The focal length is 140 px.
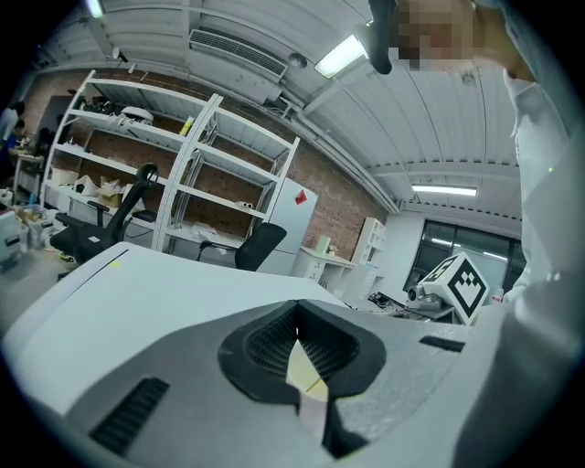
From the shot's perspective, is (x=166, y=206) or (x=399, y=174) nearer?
(x=166, y=206)

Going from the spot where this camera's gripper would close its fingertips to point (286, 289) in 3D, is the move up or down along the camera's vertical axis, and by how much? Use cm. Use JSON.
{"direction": "down", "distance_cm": 16.3}

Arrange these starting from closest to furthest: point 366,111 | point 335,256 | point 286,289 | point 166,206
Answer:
point 286,289, point 166,206, point 366,111, point 335,256

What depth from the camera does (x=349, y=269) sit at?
3.074 metres

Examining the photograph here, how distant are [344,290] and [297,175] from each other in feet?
9.178

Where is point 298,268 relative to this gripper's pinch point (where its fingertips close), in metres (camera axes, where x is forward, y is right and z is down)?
(2.103, 0.074, 0.531)

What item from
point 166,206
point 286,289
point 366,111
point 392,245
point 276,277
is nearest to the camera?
point 286,289

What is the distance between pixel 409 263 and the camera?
310.9cm

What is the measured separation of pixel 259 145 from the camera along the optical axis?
1632 mm

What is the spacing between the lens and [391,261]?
136.38 inches

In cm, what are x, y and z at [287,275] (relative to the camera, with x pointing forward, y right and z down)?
(182.3, -8.0, 58.4)

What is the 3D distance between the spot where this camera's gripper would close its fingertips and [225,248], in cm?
123.8

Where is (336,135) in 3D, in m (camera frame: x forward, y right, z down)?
(2.231, 0.815, -1.823)

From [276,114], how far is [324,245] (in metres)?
2.316

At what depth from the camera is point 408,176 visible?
212.0 cm

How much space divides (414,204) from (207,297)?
4871mm

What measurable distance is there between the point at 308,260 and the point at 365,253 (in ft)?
6.245

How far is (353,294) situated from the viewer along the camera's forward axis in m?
3.025

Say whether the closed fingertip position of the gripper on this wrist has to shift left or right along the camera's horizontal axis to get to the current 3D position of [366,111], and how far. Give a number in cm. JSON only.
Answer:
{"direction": "right", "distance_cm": 98.8}

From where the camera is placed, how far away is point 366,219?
3282mm

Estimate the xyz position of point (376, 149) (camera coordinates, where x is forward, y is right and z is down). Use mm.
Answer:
(2127, 1539, -1550)

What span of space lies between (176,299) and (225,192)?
5.986ft

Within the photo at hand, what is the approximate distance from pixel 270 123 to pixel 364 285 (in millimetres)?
3705

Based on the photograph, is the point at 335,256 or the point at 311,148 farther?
the point at 335,256

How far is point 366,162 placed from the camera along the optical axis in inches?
103.88

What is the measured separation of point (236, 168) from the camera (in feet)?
4.881
